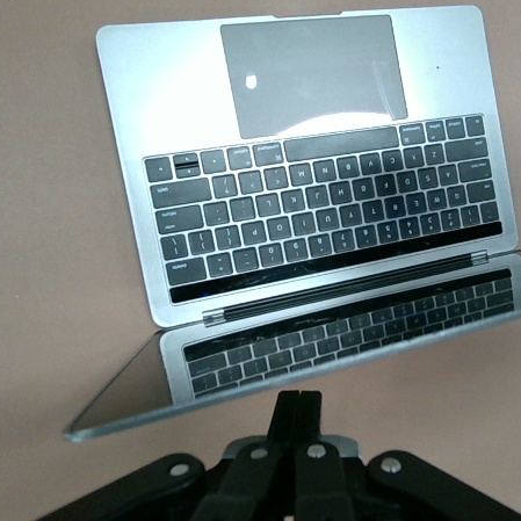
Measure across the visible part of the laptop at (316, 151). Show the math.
Actual span ≈ 30.2 cm
Endpoints: (125, 183), (500, 122)
Span in the image = sqrt((500 - 125)^2 + (183 - 122)^2) = 380 px
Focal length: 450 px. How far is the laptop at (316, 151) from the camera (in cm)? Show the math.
Distance = focal length * actual span / span in the image = 450 * 30.2 / 380 = 35.8 cm
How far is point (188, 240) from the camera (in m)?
0.32
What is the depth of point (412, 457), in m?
0.11
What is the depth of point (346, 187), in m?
0.35
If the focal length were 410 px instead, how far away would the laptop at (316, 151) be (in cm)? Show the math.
Distance = focal length * actual span / span in the image = 410 * 30.2 / 380 = 32.6 cm
